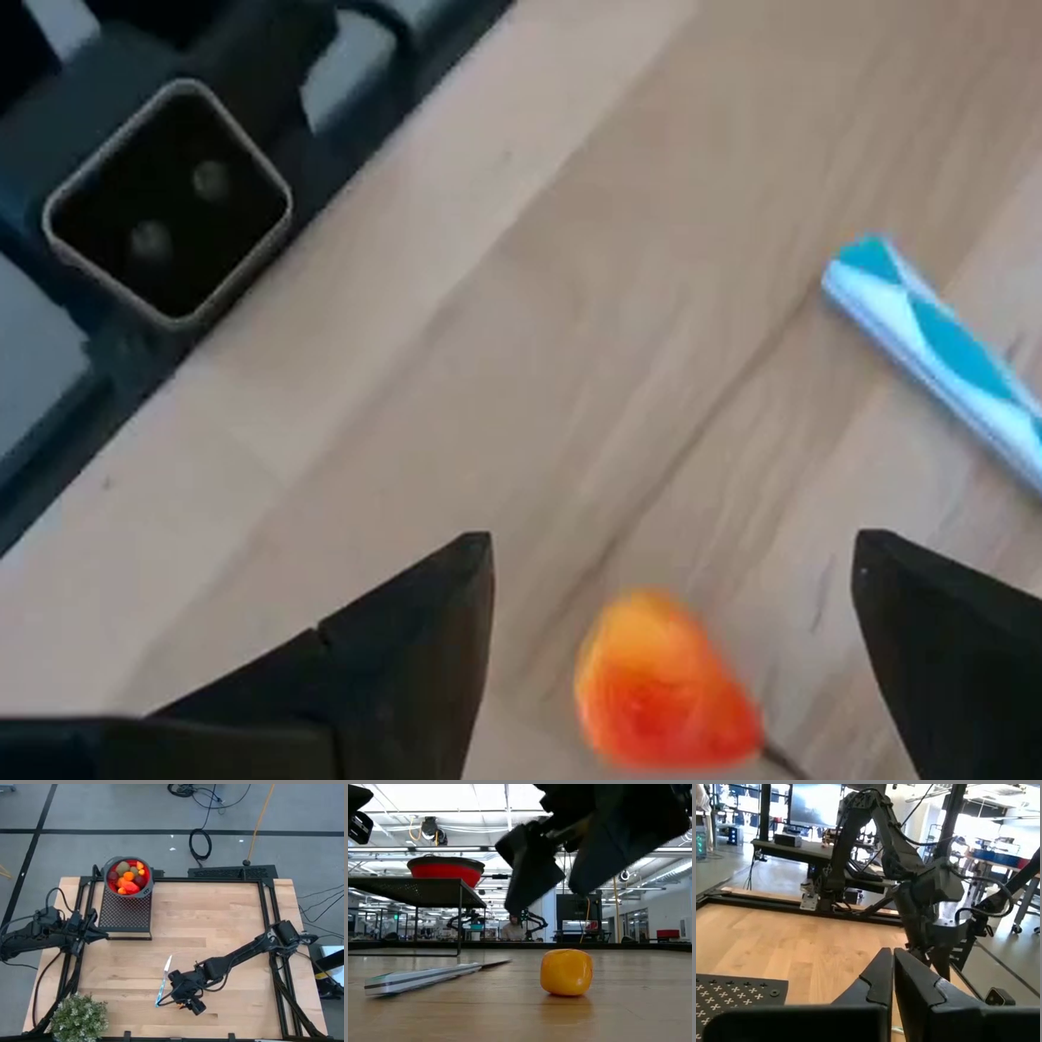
I need to know whether the orange fruit at 663,688 is less than 14 mm from the hand's fingertips. True or false?
false
